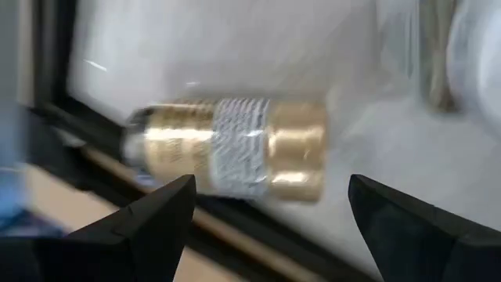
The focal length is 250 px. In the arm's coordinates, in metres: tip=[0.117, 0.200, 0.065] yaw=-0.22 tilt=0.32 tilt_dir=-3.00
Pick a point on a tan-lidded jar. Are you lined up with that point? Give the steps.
Tan-lidded jar: pixel (227, 149)
Going straight down, the gripper lands at: (282, 168)
Error right in the picture ≈ -0.028 m
Error up in the picture ≈ 0.006 m
Picture right, in the arm's axes = (cos(yaw), sin(yaw)) = (cos(-0.22), sin(-0.22)) = (0.976, -0.218)
Picture up, in the arm's axes = (-sin(yaw), cos(yaw)) = (0.218, 0.976)
Move = error right * picture right + error up * picture up = -0.028 * (0.976, -0.218) + 0.006 * (0.218, 0.976) = (-0.026, 0.012) m
New position = tip + move = (0.117, 0.200) + (-0.026, 0.012) = (0.091, 0.212) m
Length of the move = sqrt((-0.026)^2 + 0.012^2) = 0.029 m
Lined up (within 0.02 m)? 0.029 >= 0.02, so no
